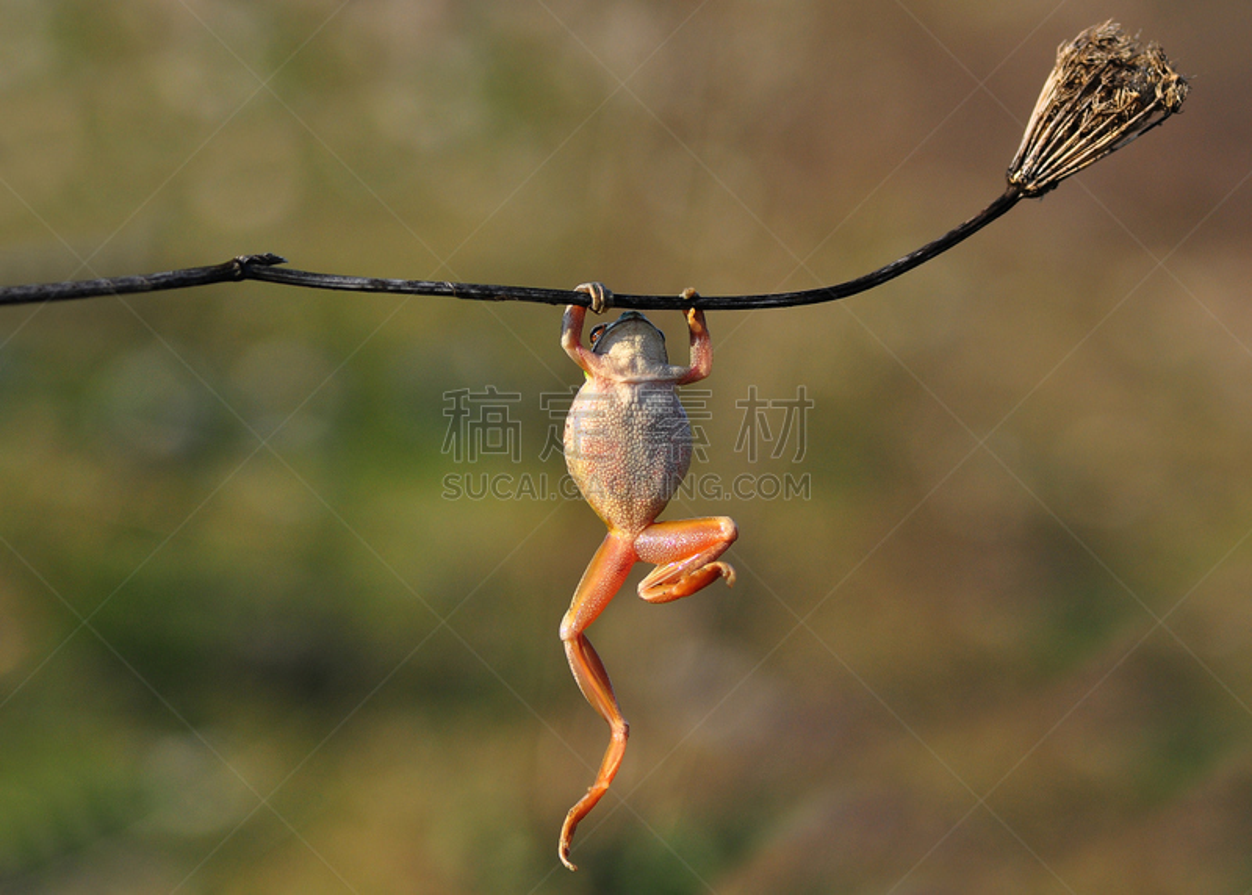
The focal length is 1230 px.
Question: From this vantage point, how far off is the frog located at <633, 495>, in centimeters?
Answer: 21.8 centimeters

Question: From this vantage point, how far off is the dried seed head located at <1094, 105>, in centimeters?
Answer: 21.0 centimeters

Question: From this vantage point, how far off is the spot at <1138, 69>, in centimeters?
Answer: 20.9 centimeters

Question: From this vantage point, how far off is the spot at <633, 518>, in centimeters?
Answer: 21.9 centimeters

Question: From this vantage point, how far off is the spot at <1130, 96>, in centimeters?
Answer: 20.7 centimeters

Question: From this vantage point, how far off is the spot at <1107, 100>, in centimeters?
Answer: 21.0 centimeters

